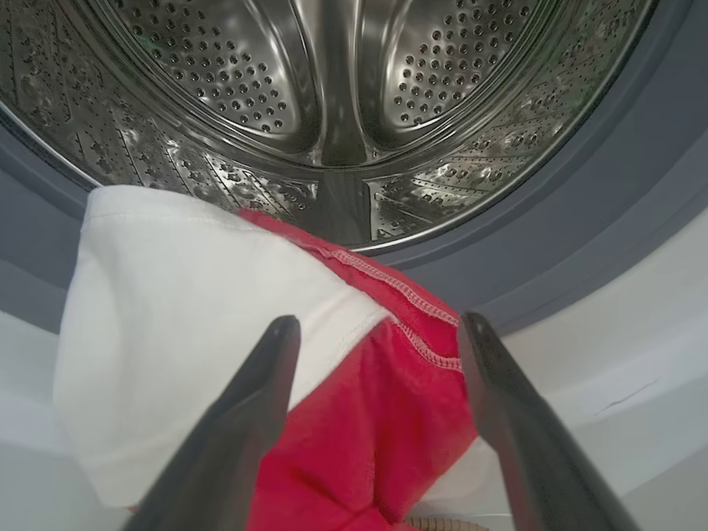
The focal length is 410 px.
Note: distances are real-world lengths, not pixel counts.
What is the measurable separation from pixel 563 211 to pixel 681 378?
0.343 ft

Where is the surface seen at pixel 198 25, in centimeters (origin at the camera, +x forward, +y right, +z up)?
(40.9, -14.9, 23.1)

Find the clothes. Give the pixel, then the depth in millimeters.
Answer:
(362,435), 173 millimeters

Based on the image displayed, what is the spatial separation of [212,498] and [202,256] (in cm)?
11.6

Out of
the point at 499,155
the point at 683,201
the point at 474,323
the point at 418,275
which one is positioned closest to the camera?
the point at 474,323

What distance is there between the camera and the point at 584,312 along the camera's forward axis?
0.176 metres

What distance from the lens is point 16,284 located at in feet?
0.518

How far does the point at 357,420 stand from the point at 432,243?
0.353 feet

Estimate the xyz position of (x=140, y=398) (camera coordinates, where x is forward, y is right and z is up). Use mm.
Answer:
(147, -77, -48)

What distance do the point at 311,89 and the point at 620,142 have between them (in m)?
0.351

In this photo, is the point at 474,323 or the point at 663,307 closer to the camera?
the point at 474,323

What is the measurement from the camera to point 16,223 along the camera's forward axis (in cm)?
16.9

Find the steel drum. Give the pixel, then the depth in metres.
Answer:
(312, 76), 0.433 metres

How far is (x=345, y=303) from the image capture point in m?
0.167

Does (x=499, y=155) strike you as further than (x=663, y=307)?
Yes

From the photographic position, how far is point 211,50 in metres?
0.424

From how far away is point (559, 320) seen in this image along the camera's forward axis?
180 millimetres

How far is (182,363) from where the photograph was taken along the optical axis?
0.152 meters

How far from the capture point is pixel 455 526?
29.6cm
